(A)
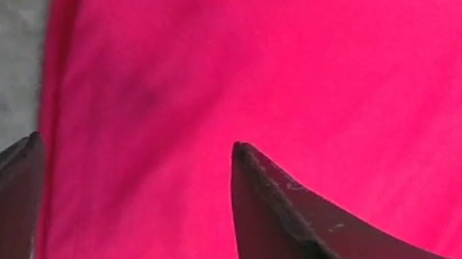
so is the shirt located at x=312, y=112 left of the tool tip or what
nope
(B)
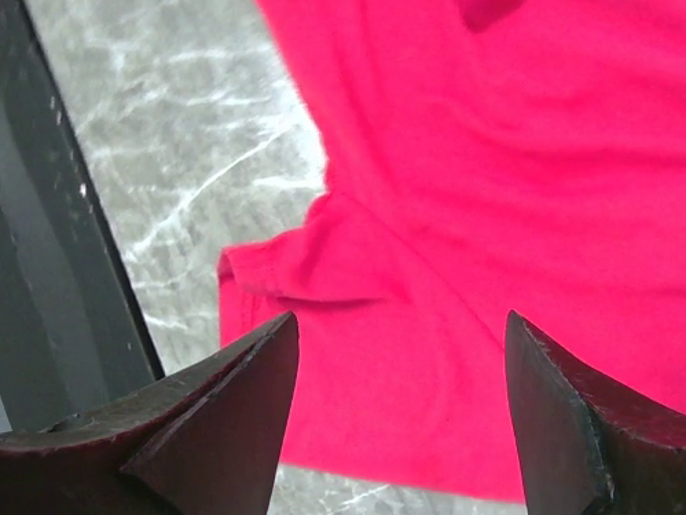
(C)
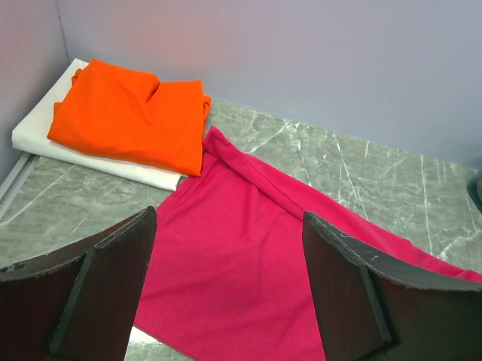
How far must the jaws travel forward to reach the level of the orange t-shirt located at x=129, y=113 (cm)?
31.7 centimeters
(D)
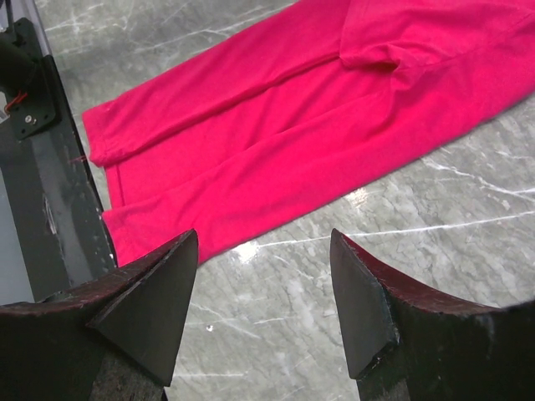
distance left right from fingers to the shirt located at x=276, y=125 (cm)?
right: 0.6 centimeters
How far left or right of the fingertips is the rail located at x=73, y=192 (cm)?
left: 25.3 centimeters
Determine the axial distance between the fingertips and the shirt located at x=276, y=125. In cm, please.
21.5 centimeters
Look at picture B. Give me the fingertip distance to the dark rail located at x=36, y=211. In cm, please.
32.3 centimeters
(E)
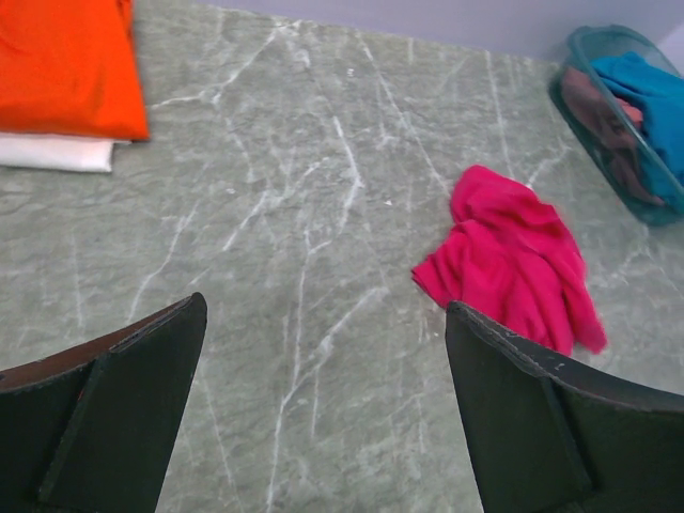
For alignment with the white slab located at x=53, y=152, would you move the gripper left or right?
left
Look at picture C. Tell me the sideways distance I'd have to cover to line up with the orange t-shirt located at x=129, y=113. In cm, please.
left: 18.3 centimeters
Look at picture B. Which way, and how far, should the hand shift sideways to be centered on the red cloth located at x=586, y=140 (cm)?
right: 8.9 centimeters
